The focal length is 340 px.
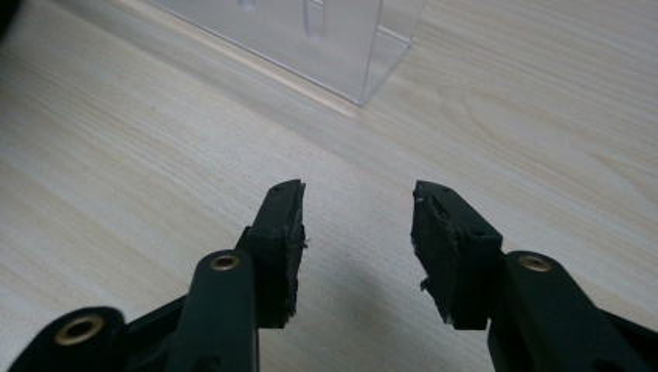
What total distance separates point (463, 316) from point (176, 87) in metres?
0.164

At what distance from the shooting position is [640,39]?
0.723 feet

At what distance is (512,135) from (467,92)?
34 mm

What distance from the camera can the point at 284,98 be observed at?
17.2 centimetres

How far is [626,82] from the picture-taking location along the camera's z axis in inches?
7.75

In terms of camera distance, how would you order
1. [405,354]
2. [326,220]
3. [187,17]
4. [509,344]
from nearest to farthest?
[509,344] → [405,354] → [326,220] → [187,17]

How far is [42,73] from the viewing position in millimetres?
169

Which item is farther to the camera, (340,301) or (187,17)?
(187,17)

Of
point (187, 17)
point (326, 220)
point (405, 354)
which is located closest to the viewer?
point (405, 354)

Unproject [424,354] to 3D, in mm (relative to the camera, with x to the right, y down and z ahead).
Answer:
(33, 58, 116)

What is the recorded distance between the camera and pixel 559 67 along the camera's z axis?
200mm

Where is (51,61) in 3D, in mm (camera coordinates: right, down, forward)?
(-144, -65, 174)

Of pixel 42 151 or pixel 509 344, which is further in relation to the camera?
pixel 42 151

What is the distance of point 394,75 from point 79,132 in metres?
0.158

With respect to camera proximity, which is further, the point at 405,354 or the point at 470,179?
the point at 470,179

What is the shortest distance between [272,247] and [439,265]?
0.040 m

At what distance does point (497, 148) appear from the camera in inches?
6.51

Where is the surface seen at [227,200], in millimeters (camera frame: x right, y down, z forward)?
(-42, 6, 141)

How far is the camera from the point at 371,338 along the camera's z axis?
0.117 m

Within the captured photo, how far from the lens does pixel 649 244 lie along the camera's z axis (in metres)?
0.144

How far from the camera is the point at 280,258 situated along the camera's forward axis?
0.231 ft

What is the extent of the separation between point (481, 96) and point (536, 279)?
145mm
